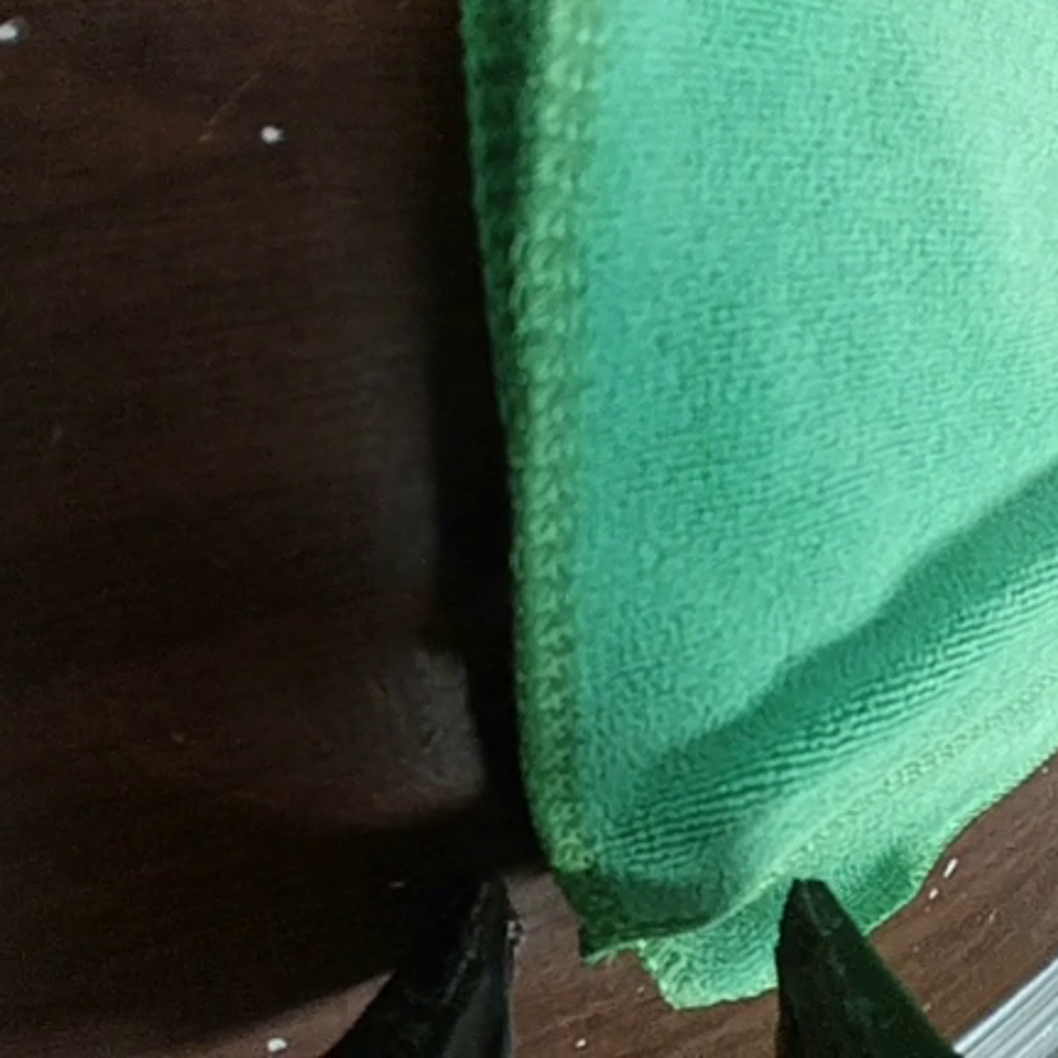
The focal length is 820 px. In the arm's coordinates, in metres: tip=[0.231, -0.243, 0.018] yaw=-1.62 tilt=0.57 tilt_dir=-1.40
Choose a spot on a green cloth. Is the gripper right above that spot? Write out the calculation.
Green cloth: at (944, 297)
Where the gripper would land: (640, 918)
Error right in the picture ≈ 0.046 m
Error up in the picture ≈ 0.073 m
Picture right, in the arm's axes = (cos(yaw), sin(yaw)) = (cos(-1.62), sin(-1.62)) = (-0.049, -0.999)
Picture up, in the arm's axes = (-sin(yaw), cos(yaw)) = (0.999, -0.049)
Move = error right × picture right + error up × picture up = 0.046 × (-0.049, -0.999) + 0.073 × (0.999, -0.049) = (0.071, -0.050) m
New position = tip + move = (0.231, -0.243) + (0.071, -0.050) = (0.302, -0.293) m
Distance to move = √(0.071² + (-0.050)²) = 0.087 m
Lined up (within 0.02 m)? 0.087 ≥ 0.02, so no
